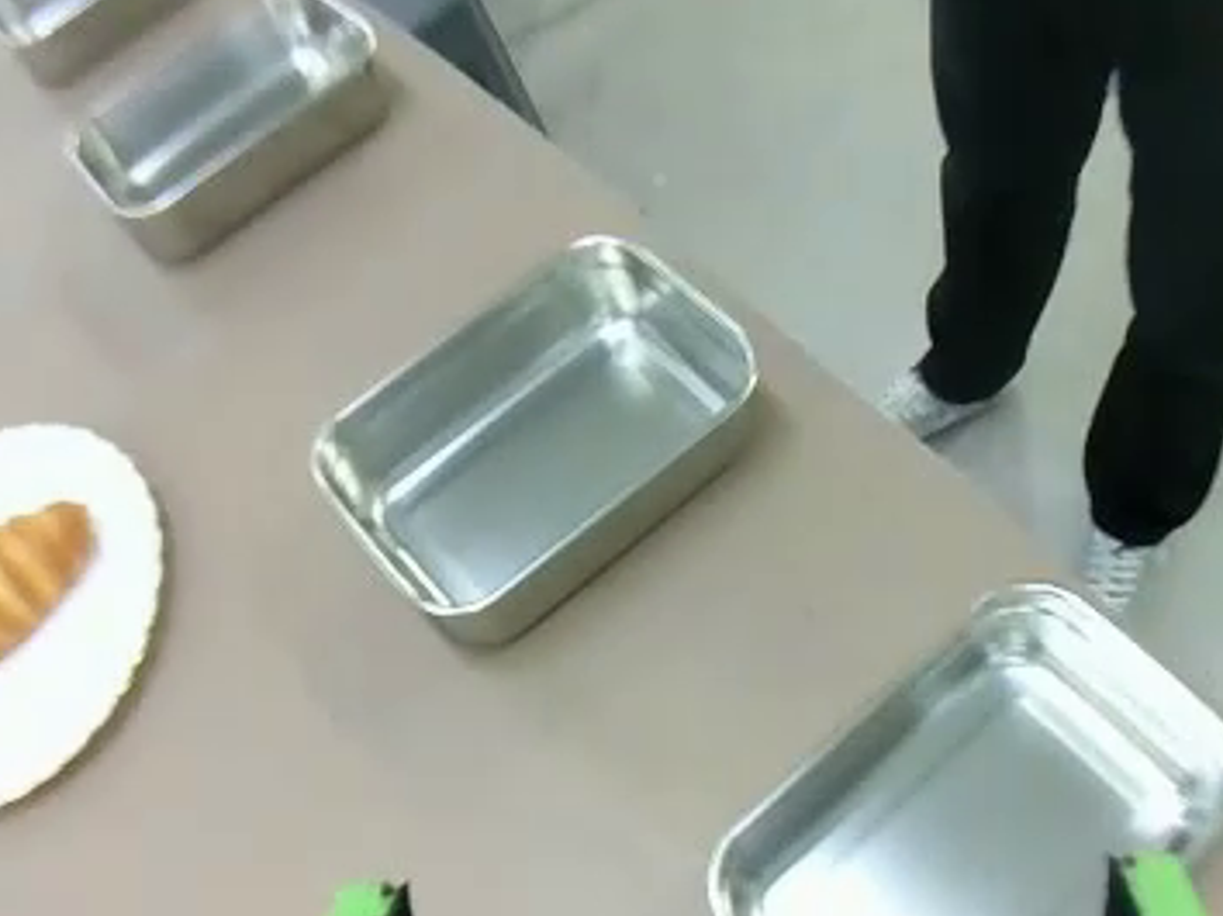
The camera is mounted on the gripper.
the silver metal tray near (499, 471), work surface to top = 0.055m
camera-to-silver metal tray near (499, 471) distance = 0.590m
